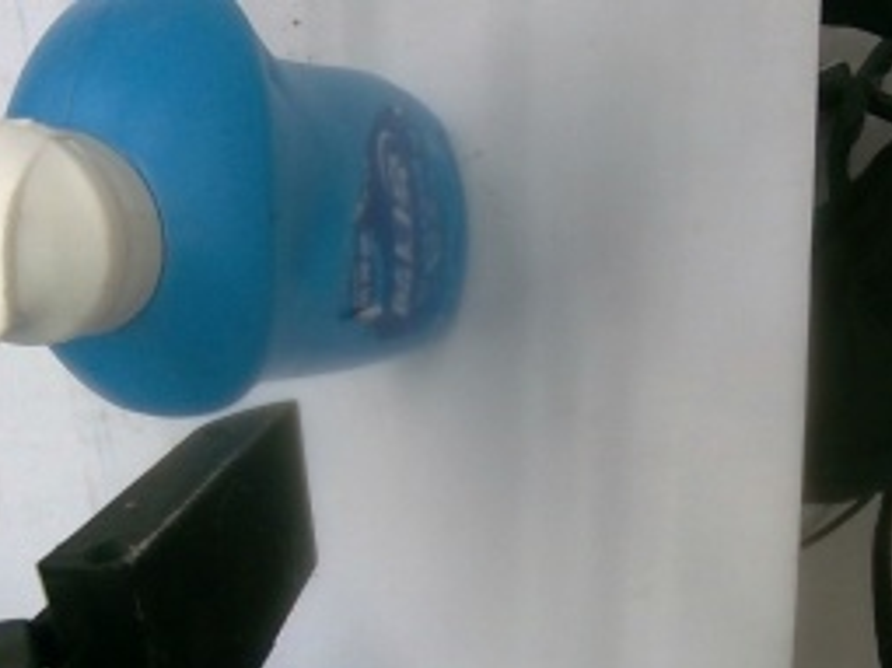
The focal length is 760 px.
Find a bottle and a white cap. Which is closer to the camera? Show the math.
Bottle: pixel (194, 225), depth ≈ 13.0 cm
White cap: pixel (33, 218), depth ≈ 10.7 cm
Depths: 10.7 < 13.0
Closer: white cap
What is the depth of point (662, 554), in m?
0.309
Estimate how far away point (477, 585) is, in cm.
32.4
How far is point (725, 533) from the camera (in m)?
0.303
